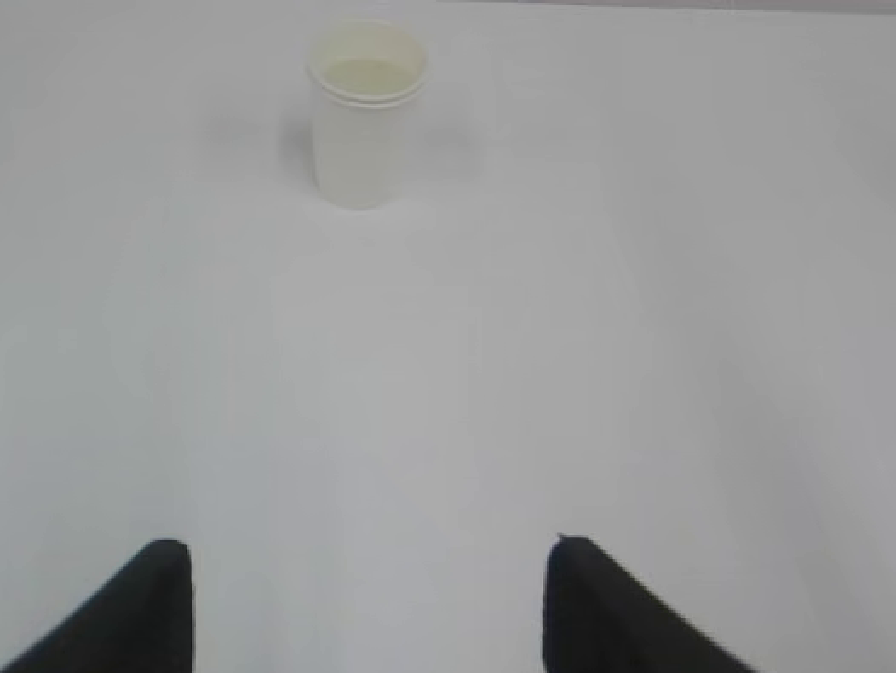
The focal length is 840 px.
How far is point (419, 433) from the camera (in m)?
0.43
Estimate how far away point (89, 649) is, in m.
0.09
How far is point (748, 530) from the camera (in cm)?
41.0
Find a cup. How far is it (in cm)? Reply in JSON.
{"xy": [367, 67], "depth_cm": 49.6}
